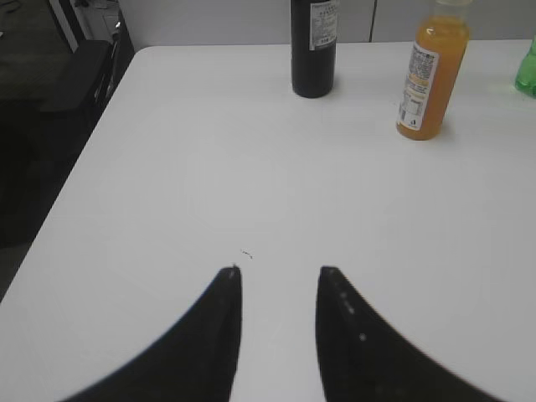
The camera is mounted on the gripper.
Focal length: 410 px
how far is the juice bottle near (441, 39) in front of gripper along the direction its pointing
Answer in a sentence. Counting only the direction the gripper points, the juice bottle near (441, 39) is ahead of the jaw tips by 33.6 centimetres.
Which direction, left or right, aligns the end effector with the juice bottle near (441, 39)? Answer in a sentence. Compared with the jaws, the juice bottle near (441, 39) is off to the right.
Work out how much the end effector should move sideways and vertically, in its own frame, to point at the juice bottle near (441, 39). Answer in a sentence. Aligning the claw with the juice bottle near (441, 39) in the gripper's frame takes 16.5 centimetres to the right and 6.6 centimetres up.
